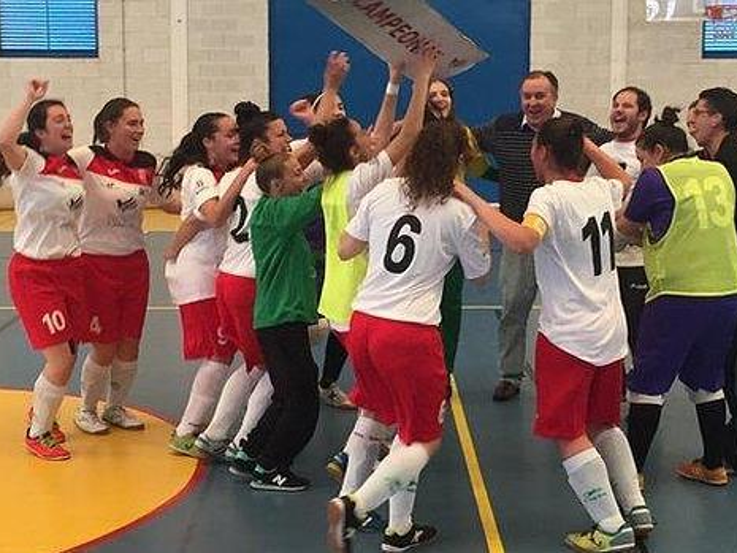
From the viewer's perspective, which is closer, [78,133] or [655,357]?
[655,357]

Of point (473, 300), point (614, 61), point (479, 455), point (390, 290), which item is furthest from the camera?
point (614, 61)

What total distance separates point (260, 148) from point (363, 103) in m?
11.1

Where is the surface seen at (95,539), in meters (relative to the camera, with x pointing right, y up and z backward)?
(-1.11, -1.07, -4.67)

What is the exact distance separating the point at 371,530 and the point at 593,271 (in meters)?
1.47

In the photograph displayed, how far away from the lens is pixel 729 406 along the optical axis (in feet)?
18.0

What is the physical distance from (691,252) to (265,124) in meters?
2.10

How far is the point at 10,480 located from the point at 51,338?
73 centimetres

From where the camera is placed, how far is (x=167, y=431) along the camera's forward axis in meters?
6.23

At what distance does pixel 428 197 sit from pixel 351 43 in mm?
12354

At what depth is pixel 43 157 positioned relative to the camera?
575 cm

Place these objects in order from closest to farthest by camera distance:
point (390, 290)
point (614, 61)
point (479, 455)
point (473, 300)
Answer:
point (390, 290) < point (479, 455) < point (473, 300) < point (614, 61)

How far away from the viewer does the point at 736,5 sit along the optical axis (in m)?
15.9

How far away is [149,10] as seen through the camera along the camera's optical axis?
1644cm

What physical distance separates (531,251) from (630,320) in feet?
7.13

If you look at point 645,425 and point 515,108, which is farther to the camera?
point 515,108

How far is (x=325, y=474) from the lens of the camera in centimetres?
557

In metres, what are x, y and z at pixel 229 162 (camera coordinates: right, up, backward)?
(-0.73, 0.59, -5.93)

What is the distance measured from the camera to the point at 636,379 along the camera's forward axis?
5.11 metres

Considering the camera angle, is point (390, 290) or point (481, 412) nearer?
point (390, 290)

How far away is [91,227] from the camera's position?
19.7 ft

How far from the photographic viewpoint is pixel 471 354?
8.18 metres

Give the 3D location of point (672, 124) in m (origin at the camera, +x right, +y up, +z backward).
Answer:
(1.48, 0.74, -5.50)
